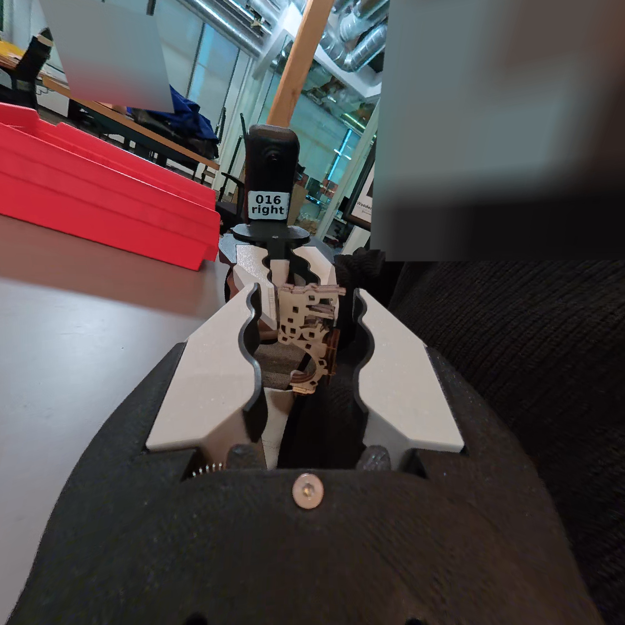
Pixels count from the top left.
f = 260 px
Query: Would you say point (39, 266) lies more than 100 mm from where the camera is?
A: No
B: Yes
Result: B
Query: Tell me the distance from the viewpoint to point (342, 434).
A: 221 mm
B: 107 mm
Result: A
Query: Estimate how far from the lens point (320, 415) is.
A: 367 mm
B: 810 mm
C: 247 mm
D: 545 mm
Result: C
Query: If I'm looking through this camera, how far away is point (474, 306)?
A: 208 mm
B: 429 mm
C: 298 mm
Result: A
